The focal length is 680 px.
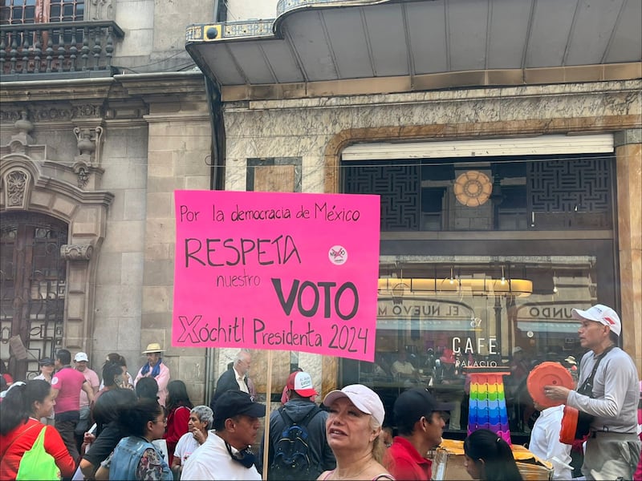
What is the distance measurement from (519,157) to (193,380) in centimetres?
526

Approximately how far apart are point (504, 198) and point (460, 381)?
97.9 inches

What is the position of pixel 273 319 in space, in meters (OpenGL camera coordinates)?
(-0.31, -0.51, -4.38)

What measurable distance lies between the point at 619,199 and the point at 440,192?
2.23 metres

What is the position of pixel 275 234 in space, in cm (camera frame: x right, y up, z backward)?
(-30, 4, -443)

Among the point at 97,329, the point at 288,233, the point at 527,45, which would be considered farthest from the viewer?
the point at 97,329

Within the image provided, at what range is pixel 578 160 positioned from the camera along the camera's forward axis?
8.80 m

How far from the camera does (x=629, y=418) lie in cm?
482

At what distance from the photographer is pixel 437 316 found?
29.8ft

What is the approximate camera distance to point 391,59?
8633 millimetres

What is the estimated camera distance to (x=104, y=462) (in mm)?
4246

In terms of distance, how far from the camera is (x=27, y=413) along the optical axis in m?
4.79

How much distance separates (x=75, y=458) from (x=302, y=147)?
500cm

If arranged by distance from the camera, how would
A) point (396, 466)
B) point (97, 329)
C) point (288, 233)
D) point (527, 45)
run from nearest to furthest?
point (396, 466)
point (288, 233)
point (527, 45)
point (97, 329)

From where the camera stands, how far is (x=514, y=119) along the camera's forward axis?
342 inches

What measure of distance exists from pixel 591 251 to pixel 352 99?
12.1ft

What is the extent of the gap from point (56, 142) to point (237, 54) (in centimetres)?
328

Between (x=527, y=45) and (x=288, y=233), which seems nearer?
(x=288, y=233)

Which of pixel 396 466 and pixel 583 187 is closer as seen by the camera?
pixel 396 466

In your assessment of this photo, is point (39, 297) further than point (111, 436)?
Yes

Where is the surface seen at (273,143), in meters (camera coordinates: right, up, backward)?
(-0.66, 1.33, -9.27)

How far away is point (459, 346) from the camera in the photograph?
8.98 metres

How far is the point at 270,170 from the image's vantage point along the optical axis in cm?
923
